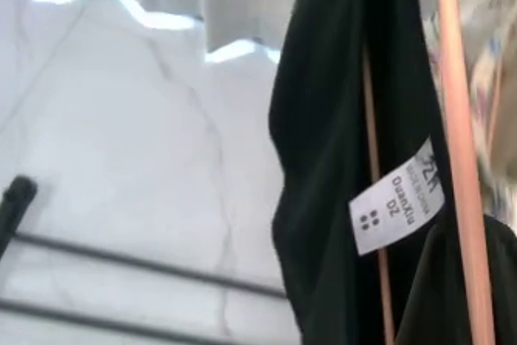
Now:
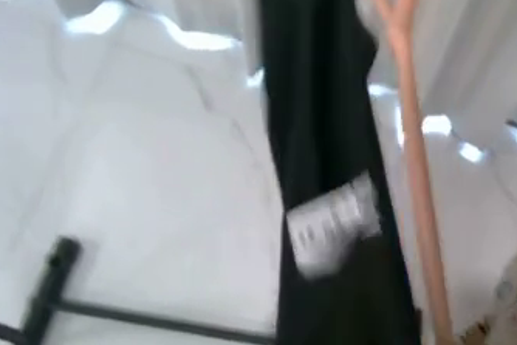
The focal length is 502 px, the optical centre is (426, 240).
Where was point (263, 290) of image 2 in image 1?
[212, 236]
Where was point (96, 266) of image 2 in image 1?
[50, 206]
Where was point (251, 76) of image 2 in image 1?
[210, 53]
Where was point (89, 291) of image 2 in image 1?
[42, 227]
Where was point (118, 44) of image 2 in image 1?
[82, 16]
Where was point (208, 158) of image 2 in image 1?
[164, 120]
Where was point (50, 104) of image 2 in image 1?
[13, 61]
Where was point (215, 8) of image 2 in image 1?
out of view
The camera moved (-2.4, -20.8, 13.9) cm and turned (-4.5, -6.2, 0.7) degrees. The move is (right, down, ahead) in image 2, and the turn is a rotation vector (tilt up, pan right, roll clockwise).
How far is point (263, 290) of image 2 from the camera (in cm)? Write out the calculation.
Same point in image 1: (212, 236)
Lens distortion: small
Without the rotation = (212, 236) rotated by (4.5, 6.2, -0.7) degrees = (273, 200)
Disparity in y = 200 - 290 = -90 px
Pixels from centre = 200 - 240 = -40 px
Depth = (focal length × move down - pixels from centre × move ahead) / disparity = (502 × (-20.8) - (-40) × 13.9) / (-90) = (-10441.6 - (-556)) / (-90) = -9885.6 / (-90) = 109.8 cm
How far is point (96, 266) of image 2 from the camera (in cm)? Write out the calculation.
Same point in image 1: (50, 206)
Lens distortion: too large to triangulate
Depth ≈ 101.6 cm
